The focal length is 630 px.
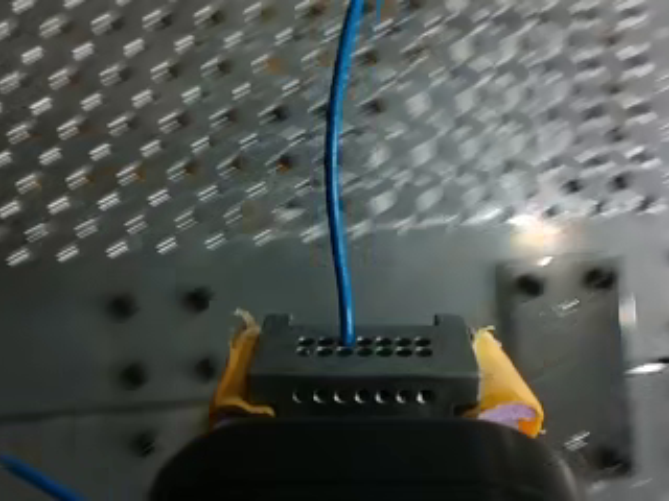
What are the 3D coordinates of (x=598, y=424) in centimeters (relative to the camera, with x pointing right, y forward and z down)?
(11.5, 26.9, 7.6)

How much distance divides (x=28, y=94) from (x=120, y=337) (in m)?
0.10

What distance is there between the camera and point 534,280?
0.865 feet

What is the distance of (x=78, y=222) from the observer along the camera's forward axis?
261 mm

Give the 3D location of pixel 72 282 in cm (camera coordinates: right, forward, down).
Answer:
(-10.8, 26.3, 1.3)

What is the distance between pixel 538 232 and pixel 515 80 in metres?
0.06

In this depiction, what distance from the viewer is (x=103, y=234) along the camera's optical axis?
0.26 m

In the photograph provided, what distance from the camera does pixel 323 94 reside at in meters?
0.26

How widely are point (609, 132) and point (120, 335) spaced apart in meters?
0.22

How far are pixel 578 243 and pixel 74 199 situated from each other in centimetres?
20.9

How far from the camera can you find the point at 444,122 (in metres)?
0.26

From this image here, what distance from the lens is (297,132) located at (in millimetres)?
259

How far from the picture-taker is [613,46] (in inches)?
10.18

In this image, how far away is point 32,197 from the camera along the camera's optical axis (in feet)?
0.85

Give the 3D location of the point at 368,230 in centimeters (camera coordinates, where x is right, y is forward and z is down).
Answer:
(1.4, 26.3, -0.8)

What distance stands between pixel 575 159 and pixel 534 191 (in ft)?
0.07

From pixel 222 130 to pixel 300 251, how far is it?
5.8 cm

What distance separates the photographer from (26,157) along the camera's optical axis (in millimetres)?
258
